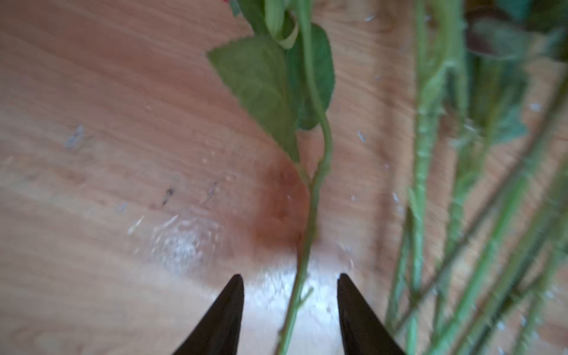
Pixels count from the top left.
Of the surface at [156, 83] and the surface at [510, 234], which sits deeper in the scene?
=> the surface at [510, 234]
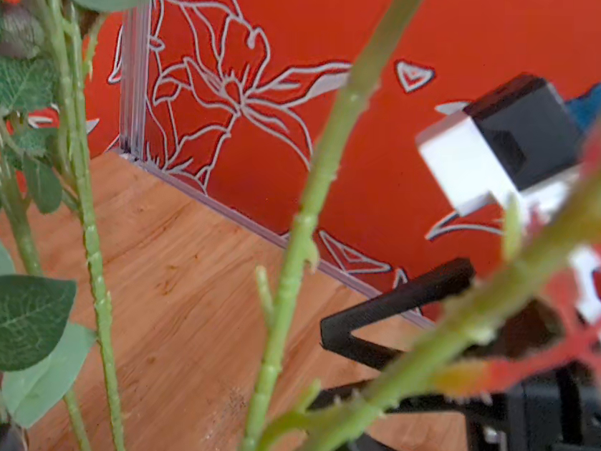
Of the surface at [67, 79] and the surface at [148, 368], which sits deeper in the scene?
=> the surface at [148, 368]
